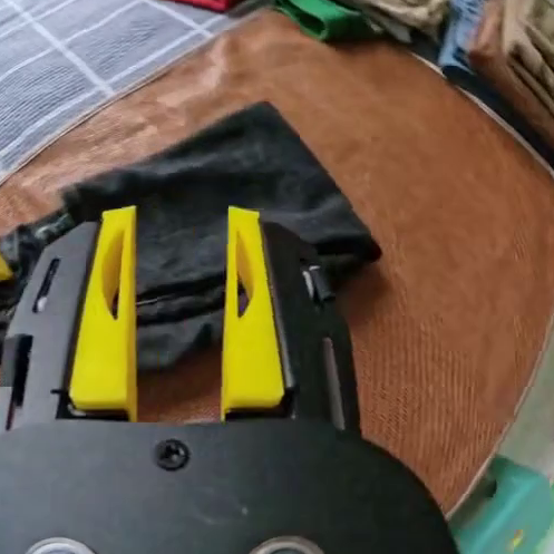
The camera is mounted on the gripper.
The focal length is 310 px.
Is the surface at (394, 348) located more distant from the camera compared to the surface at (352, 64)?
A: Yes B: No
B
Is the surface at (90, 477) located more distant from the camera compared to the surface at (444, 142)?
A: No B: Yes
A
Is the surface at (28, 436) located more distant from the camera compared to the surface at (263, 168)?
A: No B: Yes
A
what is distance of the surface at (336, 57) to the camera
A: 0.78 metres B: 0.44 metres
B
